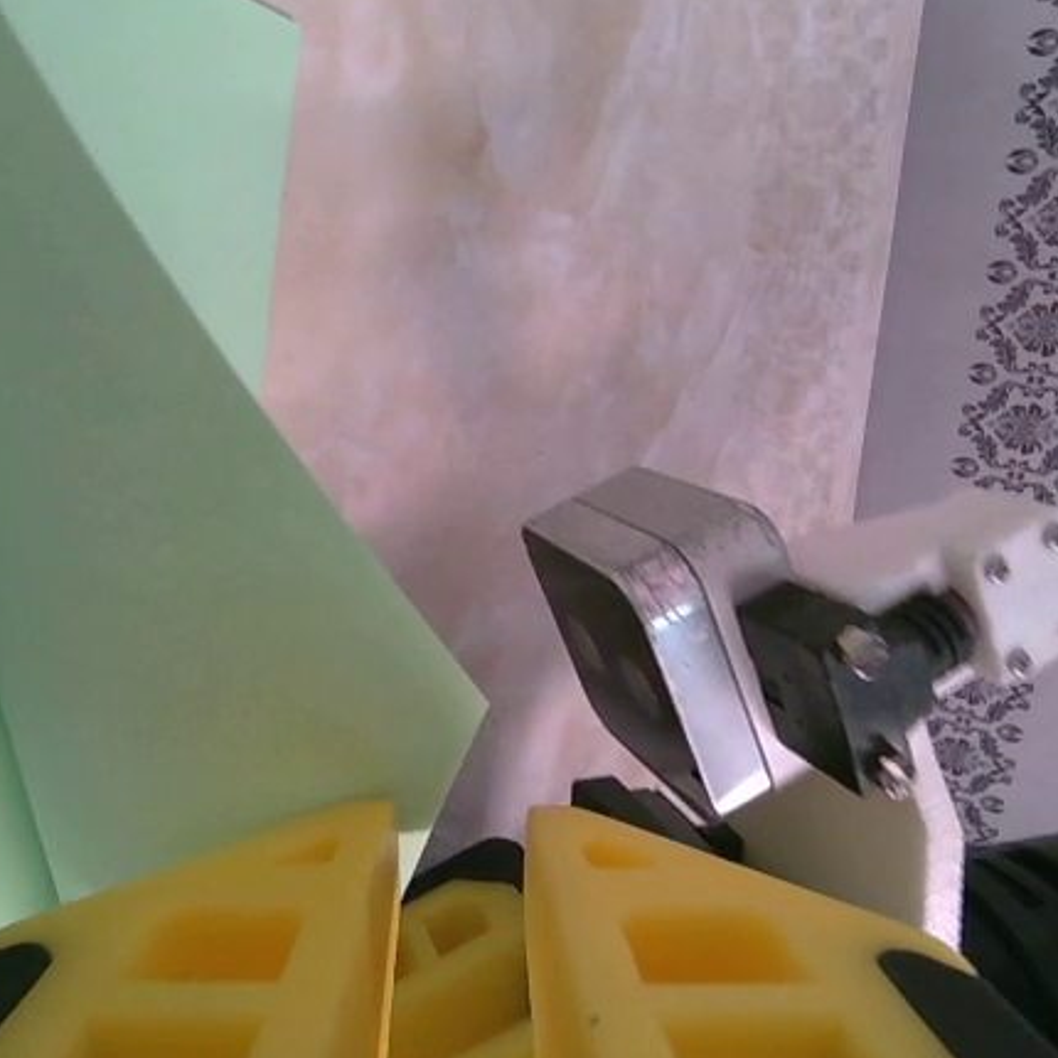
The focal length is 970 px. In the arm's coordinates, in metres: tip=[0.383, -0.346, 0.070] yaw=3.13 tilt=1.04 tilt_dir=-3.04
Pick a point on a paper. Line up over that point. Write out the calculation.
Paper: at (55, 513)
Spot straight below the gripper: (107, 700)
Error right in the image ≈ -0.015 m
Error up in the image ≈ 0.033 m
Image right, in the arm's axes = (cos(yaw), sin(yaw)) = (cos(3.13), sin(3.13)) = (-1.000, 0.012)
Image up, in the arm's axes = (-sin(yaw), cos(yaw)) = (-0.012, -1.000)
Move = error right × image right + error up × image up = -0.015 × (-1.000, 0.012) + 0.033 × (-0.012, -1.000) = (0.015, -0.033) m
Target = tip + move = (0.383, -0.346) + (0.015, -0.033) = (0.398, -0.379) m
Distance to move = √(0.015² + (-0.033)²) = 0.036 m
Lined up before moving (within 0.02 m)? 0.036 ≥ 0.02, so no
